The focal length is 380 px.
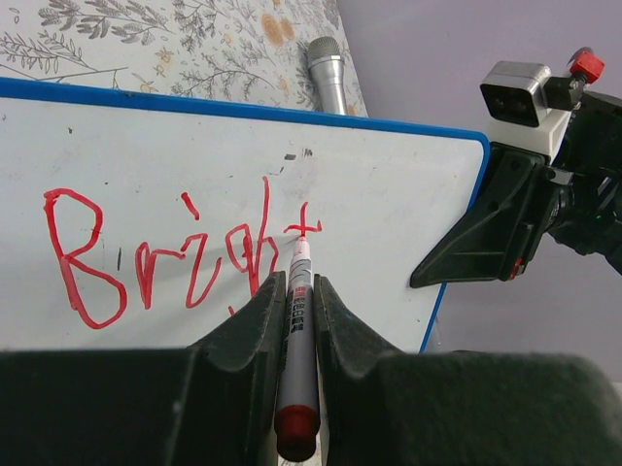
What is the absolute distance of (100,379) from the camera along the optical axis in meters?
0.032

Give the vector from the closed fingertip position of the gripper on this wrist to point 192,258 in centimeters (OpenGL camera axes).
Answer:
(-4.9, 0.8, -2.6)

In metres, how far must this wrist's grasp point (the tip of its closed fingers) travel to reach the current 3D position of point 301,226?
0.055

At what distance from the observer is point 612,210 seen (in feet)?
1.025

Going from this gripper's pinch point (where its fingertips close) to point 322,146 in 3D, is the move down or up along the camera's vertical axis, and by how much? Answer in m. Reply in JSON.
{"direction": "up", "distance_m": 0.062}

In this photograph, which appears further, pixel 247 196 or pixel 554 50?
pixel 554 50

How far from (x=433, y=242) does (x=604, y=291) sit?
0.562m

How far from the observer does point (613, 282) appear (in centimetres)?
62.9

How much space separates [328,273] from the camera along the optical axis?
0.226 metres

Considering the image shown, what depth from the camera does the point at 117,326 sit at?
0.169m

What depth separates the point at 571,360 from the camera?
3.4cm

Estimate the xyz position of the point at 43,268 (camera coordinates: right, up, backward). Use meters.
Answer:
(-0.099, -0.012, -0.144)

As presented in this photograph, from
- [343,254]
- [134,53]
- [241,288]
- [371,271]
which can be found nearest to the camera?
[241,288]

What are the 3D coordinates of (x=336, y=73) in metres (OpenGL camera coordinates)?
(0.044, 0.214, -0.496)

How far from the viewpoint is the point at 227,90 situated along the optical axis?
369 millimetres

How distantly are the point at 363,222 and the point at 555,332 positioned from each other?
2.201ft

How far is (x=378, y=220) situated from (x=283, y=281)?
112 millimetres

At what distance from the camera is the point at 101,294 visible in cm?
16.0

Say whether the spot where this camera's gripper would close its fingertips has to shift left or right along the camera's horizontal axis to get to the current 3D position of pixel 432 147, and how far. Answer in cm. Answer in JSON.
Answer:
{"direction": "right", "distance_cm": 7.9}

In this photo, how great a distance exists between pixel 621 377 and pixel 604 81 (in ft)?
1.669

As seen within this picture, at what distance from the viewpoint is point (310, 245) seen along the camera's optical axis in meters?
0.208

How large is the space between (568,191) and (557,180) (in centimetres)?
5.8

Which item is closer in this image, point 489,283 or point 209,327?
point 209,327

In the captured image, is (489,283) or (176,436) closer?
(176,436)

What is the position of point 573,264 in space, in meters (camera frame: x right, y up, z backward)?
(0.466, -0.048, -0.649)

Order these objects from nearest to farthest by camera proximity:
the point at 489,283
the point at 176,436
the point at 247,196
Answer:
the point at 176,436 < the point at 247,196 < the point at 489,283

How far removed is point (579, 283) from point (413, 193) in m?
0.596
